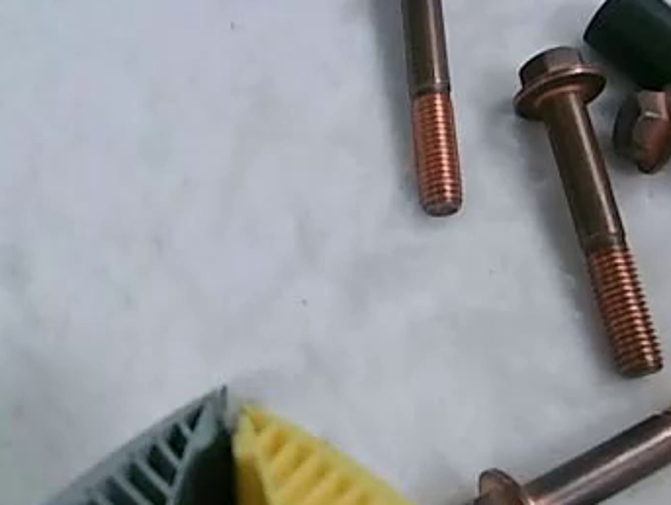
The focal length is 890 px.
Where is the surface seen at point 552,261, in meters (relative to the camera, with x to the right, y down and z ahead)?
(0.045, 0.002, 0.188)

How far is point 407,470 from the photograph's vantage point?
16.8cm

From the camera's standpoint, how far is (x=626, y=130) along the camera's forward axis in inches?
7.61

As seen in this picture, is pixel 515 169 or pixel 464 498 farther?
pixel 515 169

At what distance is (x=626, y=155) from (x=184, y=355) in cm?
10.4

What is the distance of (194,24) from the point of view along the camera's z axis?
0.20 metres

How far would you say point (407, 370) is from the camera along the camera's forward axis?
0.18 m

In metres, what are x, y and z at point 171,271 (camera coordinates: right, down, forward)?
(-0.034, 0.004, 0.179)

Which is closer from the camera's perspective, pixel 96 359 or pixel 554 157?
pixel 96 359

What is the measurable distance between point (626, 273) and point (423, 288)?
0.04m

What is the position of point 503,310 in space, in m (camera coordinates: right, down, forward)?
(0.034, 0.012, 0.182)

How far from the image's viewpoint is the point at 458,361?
0.582ft

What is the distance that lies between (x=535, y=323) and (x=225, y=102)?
0.266ft

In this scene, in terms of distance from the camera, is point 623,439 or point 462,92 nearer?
point 623,439

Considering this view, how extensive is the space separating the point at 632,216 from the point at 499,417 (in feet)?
0.18

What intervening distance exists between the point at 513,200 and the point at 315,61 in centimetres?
5.4

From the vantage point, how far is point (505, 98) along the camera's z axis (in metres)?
0.20

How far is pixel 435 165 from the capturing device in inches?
7.36

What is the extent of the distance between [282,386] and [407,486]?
0.03 meters

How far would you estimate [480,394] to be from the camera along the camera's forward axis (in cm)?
17.5

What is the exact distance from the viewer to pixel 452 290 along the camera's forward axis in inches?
7.21
